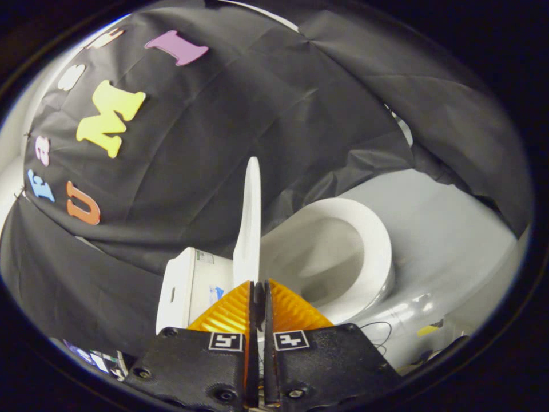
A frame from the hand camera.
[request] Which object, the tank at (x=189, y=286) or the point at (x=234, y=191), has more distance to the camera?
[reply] My answer is the point at (x=234, y=191).
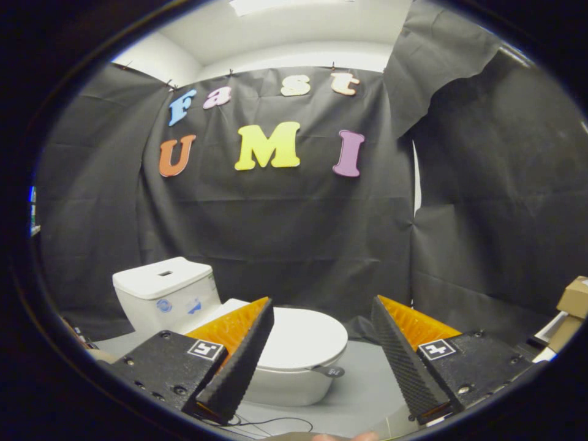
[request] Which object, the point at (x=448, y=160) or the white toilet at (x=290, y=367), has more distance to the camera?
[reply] My answer is the point at (x=448, y=160).
